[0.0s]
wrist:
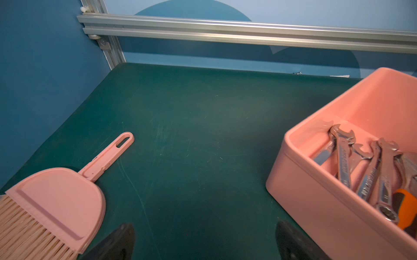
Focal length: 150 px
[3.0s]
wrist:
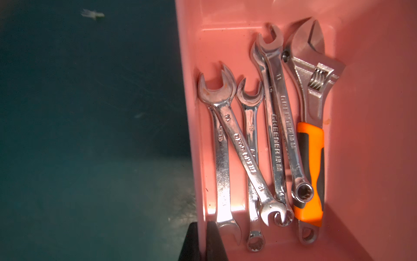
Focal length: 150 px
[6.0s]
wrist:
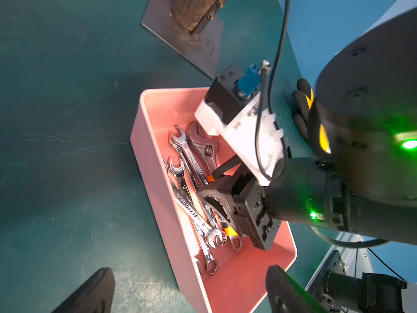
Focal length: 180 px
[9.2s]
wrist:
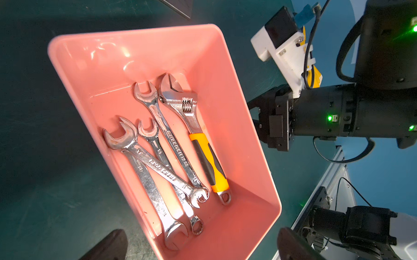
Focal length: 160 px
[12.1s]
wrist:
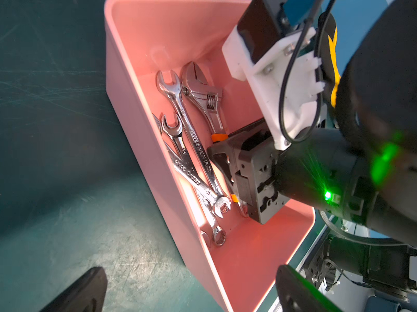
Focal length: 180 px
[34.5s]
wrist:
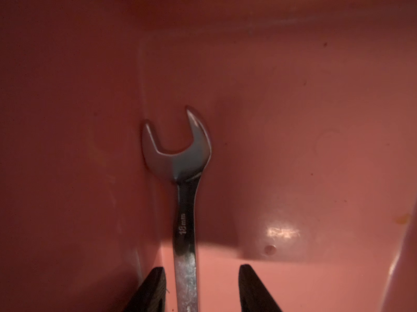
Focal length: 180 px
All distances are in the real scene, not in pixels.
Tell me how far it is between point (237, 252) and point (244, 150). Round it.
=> 2 in
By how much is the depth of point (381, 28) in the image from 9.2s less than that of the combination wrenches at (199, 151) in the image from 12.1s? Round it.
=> 4 in
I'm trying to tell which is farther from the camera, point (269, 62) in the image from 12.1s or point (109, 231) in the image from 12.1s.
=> point (109, 231) in the image from 12.1s
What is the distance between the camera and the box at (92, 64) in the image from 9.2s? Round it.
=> 5 in
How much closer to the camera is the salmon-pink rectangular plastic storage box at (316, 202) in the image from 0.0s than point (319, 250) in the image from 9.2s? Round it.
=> 12 in
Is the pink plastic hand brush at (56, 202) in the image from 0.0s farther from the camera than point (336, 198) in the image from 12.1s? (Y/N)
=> Y
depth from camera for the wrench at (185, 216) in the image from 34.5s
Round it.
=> 4 in
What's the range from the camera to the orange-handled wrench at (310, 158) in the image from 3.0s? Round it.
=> 5 in
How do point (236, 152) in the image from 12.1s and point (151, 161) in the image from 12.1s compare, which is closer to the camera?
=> point (151, 161) in the image from 12.1s
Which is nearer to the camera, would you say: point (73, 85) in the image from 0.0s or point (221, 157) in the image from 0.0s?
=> point (221, 157) in the image from 0.0s
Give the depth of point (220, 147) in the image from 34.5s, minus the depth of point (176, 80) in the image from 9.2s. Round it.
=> -5 in
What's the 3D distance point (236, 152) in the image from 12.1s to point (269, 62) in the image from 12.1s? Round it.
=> 3 in
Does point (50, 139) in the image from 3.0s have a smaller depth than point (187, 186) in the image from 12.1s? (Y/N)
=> Y
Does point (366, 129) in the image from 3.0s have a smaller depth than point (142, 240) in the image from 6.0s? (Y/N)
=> Y
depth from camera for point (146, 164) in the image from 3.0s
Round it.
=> 6 in
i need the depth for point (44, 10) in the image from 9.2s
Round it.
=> 6 in
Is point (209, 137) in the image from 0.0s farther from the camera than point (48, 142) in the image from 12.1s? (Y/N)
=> Y
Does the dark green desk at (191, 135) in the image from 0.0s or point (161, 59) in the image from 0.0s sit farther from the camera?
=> point (161, 59) in the image from 0.0s
